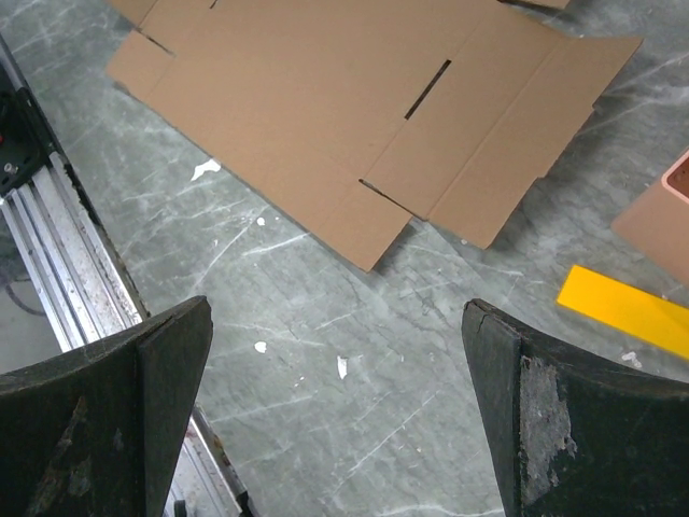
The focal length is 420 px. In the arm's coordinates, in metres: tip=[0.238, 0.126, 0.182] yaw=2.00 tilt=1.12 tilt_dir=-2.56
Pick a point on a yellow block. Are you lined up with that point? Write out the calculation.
Yellow block: pixel (632, 311)
Spot straight below the gripper: (417, 326)
Error right in the image ≈ 0.138 m
Error up in the image ≈ 0.007 m
Image right, in the arm's axes = (cos(yaw), sin(yaw)) = (cos(2.00), sin(2.00)) = (-0.416, 0.909)
Image up, in the arm's axes = (-sin(yaw), cos(yaw)) = (-0.909, -0.416)
Move = error right × image right + error up × image up = 0.138 × (-0.416, 0.909) + 0.007 × (-0.909, -0.416) = (-0.064, 0.123) m
Target = tip + move = (0.238, 0.126) + (-0.064, 0.123) = (0.174, 0.249) m
Distance to move = √((-0.064)² + 0.123²) = 0.139 m
Lined up (within 0.02 m)? 0.139 ≥ 0.02, so no
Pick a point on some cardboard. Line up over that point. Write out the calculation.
Cardboard: pixel (367, 113)
Spot straight below the gripper: (417, 326)
Error right in the image ≈ -0.037 m
Error up in the image ≈ 0.176 m
Image right, in the arm's axes = (cos(yaw), sin(yaw)) = (cos(2.00), sin(2.00)) = (-0.416, 0.909)
Image up, in the arm's axes = (-sin(yaw), cos(yaw)) = (-0.909, -0.416)
Move = error right × image right + error up × image up = -0.037 × (-0.416, 0.909) + 0.176 × (-0.909, -0.416) = (-0.145, -0.107) m
Target = tip + move = (0.238, 0.126) + (-0.145, -0.107) = (0.093, 0.019) m
Distance to move = √((-0.145)² + (-0.107)²) = 0.180 m
Already lined up (within 0.02 m)? 0.180 ≥ 0.02, so no
